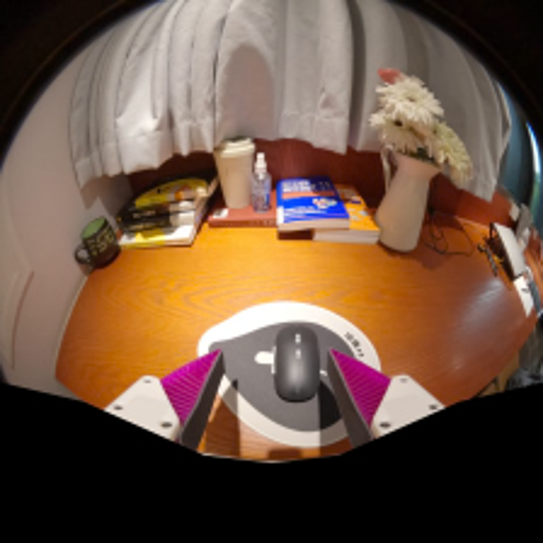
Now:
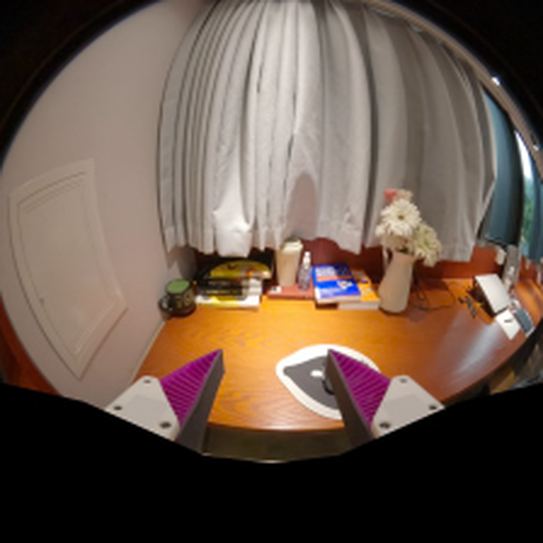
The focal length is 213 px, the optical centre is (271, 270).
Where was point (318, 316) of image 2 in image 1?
[283, 251]
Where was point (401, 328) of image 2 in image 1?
[411, 277]
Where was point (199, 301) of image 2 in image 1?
[124, 243]
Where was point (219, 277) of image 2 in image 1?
[144, 206]
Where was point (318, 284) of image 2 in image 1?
[283, 203]
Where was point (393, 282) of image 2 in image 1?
[400, 204]
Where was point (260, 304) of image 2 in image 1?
[197, 235]
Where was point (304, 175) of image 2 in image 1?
[245, 48]
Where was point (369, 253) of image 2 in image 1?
[361, 162]
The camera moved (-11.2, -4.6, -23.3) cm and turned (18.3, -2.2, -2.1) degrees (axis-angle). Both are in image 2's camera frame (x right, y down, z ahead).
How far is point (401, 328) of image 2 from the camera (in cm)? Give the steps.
In image 1: (411, 277)
Lens distortion: too large to triangulate
Depth ≈ 56.7 cm
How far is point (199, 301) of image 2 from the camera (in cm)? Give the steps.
In image 1: (124, 243)
Lens distortion: too large to triangulate
Depth ≈ 68.3 cm
